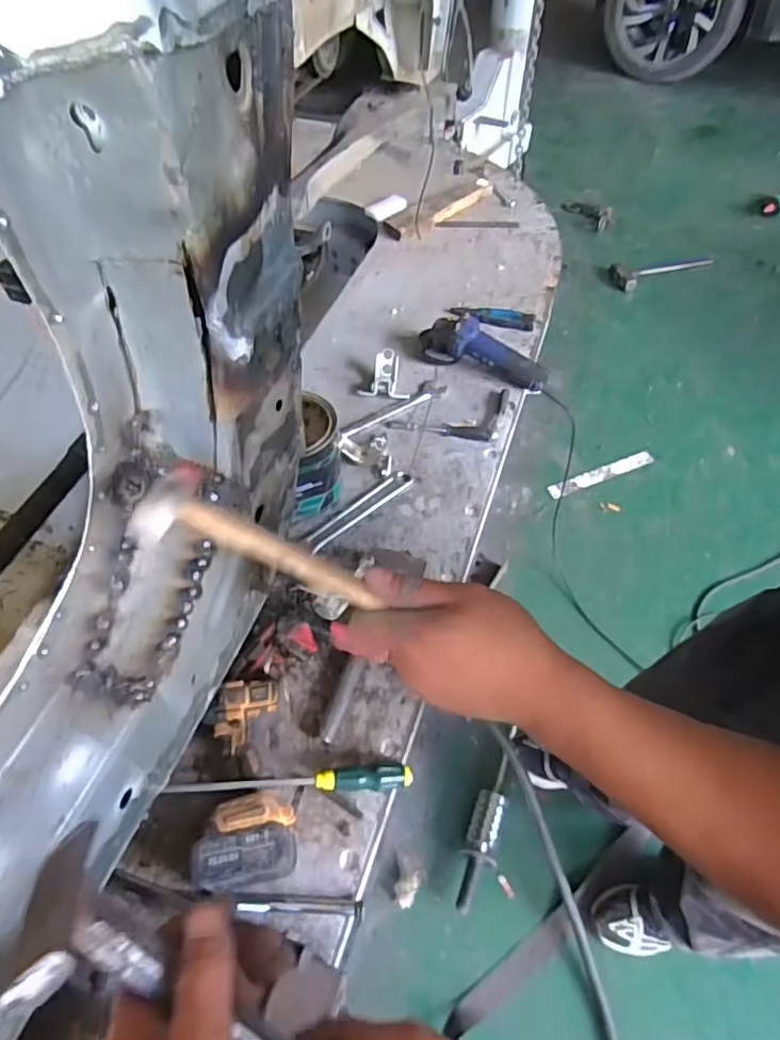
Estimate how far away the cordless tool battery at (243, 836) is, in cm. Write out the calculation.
Edge pixels: (192, 847), (296, 847)
Actual span ≈ 12.7 cm
Span in pixels = 296 - 192 = 104 px
Focal length ≈ 620 px
Distance = focal length · actual span / span in pixels = 620 · 12.7 / 104 = 75.7 cm
